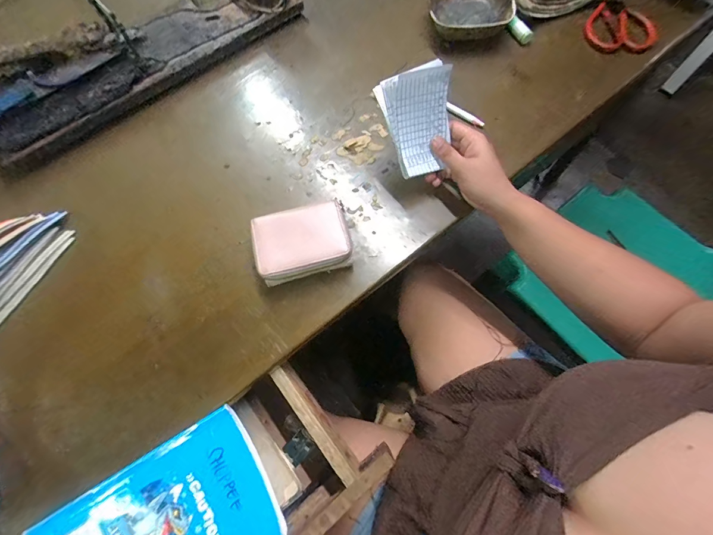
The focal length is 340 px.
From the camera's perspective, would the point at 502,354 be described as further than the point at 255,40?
No

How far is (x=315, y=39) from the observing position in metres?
0.571

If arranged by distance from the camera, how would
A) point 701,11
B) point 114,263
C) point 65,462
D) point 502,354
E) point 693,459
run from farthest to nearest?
point 701,11, point 502,354, point 114,263, point 65,462, point 693,459

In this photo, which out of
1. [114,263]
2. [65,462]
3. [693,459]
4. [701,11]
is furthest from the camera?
[701,11]

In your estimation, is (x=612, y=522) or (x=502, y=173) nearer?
(x=612, y=522)

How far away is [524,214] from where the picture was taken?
0.383 metres

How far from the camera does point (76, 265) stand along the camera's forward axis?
0.438 m

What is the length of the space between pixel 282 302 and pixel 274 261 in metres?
0.052

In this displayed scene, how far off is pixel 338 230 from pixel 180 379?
0.245 m

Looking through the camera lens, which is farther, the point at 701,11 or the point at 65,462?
the point at 701,11

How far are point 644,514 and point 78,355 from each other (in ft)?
1.682

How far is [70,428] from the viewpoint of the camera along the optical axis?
14.38 inches

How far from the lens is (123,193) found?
0.471m

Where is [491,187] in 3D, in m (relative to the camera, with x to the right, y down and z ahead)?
(0.155, -0.092, 0.389)

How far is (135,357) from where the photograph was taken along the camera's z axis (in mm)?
388

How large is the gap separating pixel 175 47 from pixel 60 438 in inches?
22.00

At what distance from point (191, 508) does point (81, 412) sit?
164mm

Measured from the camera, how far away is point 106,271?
0.429 metres

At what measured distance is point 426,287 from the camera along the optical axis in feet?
1.940

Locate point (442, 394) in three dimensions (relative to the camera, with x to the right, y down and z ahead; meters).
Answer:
(0.123, 0.181, 0.482)

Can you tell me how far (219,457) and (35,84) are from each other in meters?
0.550

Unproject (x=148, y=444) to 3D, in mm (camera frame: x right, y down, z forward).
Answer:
(-219, 187, 356)

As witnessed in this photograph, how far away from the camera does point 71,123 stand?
19.29 inches
